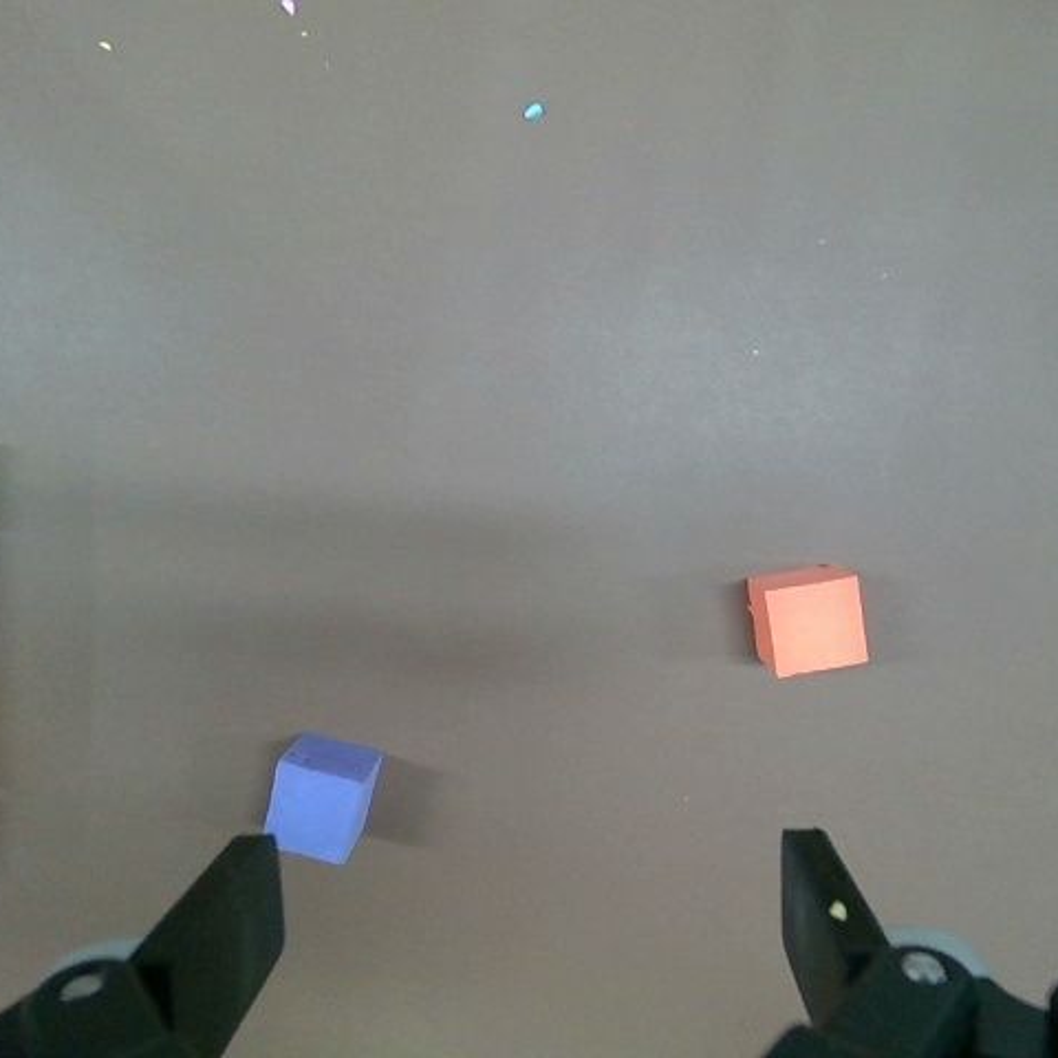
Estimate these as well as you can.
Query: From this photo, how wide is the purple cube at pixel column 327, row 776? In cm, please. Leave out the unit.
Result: 6.3
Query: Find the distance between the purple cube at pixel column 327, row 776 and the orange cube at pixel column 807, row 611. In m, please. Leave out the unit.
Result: 0.336
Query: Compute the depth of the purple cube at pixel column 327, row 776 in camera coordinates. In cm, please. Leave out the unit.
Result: 56.8
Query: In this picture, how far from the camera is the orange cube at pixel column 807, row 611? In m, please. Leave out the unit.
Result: 0.552
